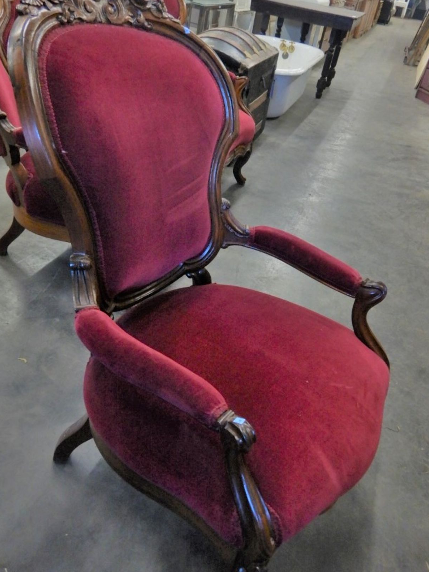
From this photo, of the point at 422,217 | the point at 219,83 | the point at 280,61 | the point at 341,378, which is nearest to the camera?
the point at 341,378

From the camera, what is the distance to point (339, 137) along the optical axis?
367 cm

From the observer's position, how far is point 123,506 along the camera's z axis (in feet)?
3.53

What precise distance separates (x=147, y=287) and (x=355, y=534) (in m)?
0.82

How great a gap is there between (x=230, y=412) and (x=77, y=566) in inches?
25.6

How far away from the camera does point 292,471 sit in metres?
0.70

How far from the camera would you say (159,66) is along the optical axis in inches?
34.2

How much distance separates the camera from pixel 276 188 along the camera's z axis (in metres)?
2.70

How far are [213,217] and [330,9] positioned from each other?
155 inches

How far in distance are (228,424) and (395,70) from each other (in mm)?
7087

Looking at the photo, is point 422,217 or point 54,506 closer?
point 54,506

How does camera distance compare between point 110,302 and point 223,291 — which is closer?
point 110,302

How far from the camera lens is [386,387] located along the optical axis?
926 millimetres

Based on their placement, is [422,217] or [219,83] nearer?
[219,83]

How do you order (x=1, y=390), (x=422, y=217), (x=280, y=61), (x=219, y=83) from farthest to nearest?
(x=280, y=61) → (x=422, y=217) → (x=1, y=390) → (x=219, y=83)

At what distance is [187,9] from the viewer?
4137 millimetres

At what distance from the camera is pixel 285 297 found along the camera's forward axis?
6.06ft

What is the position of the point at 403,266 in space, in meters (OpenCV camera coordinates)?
(0.95, -0.10, 2.19)

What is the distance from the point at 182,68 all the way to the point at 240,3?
547cm

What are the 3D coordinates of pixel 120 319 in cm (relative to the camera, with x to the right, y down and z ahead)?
(-21, 8, 97)

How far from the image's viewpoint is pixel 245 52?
2498mm

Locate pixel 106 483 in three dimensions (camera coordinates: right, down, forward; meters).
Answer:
(-0.28, 0.51, 1.12)

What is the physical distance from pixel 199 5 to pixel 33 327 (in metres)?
3.68
